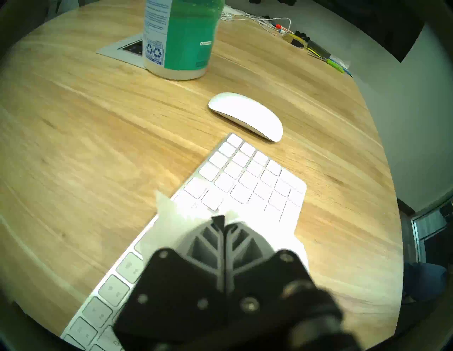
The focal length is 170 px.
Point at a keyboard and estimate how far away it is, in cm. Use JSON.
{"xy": [247, 181], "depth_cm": 17.9}
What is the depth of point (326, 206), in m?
0.203
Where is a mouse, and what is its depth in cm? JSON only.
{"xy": [244, 114], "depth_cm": 22.4}
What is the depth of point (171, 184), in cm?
16.0
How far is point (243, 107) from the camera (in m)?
0.231
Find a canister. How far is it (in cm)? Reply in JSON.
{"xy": [181, 39], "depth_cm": 20.1}
